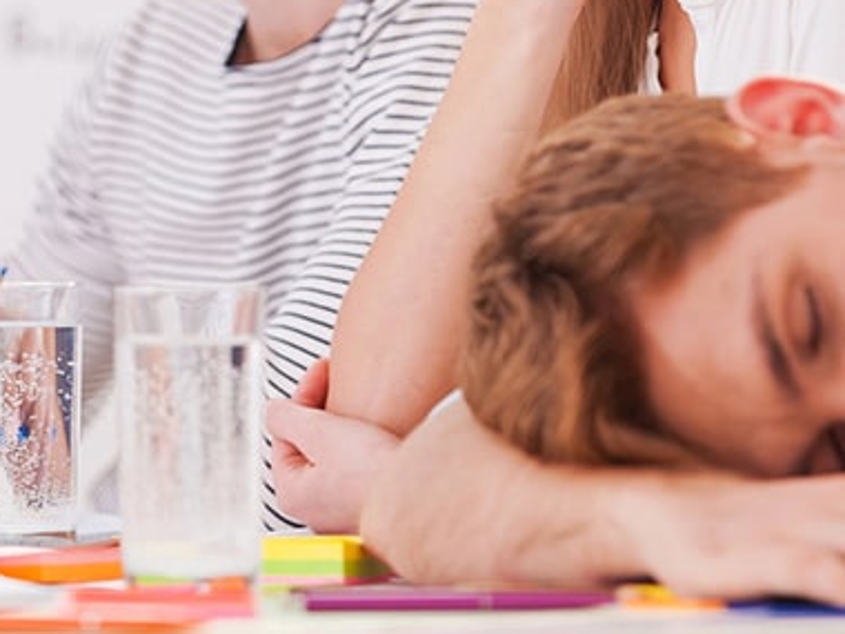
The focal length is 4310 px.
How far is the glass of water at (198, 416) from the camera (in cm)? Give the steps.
Edges: (185, 285), (185, 584)
True size ≈ 14.2 cm
Size in the image = 584 - 285 = 299 px
Depth = focal length × true size / size in the image = 4310 × 14.2 / 299 = 204.7 cm
